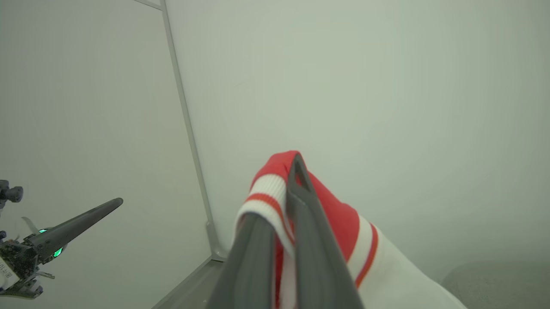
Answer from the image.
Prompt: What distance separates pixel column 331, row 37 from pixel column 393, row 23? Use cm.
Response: ~17.1 cm

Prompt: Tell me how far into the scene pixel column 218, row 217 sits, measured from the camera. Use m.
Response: 1.077 m from the camera.

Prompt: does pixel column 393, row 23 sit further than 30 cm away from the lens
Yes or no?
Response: Yes.

